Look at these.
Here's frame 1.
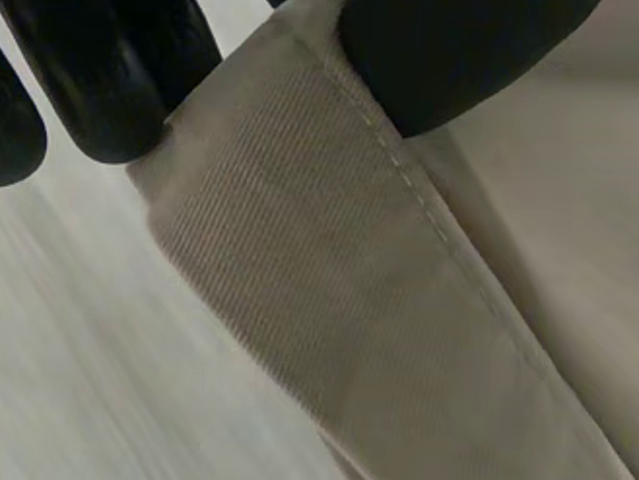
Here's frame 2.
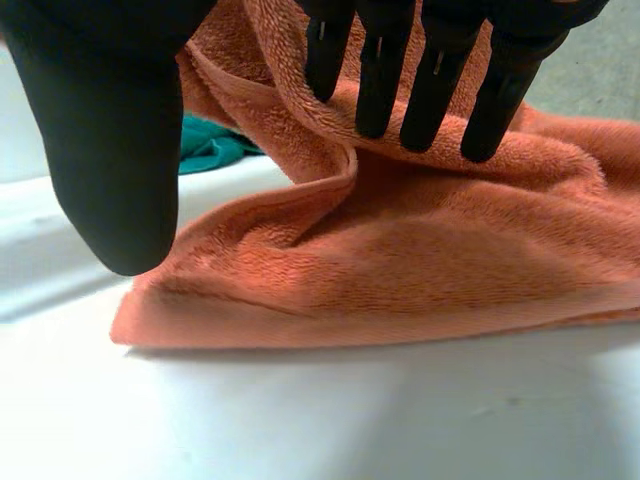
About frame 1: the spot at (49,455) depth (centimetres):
65.5
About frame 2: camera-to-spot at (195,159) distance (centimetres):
45.6
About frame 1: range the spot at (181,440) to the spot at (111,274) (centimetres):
16.5
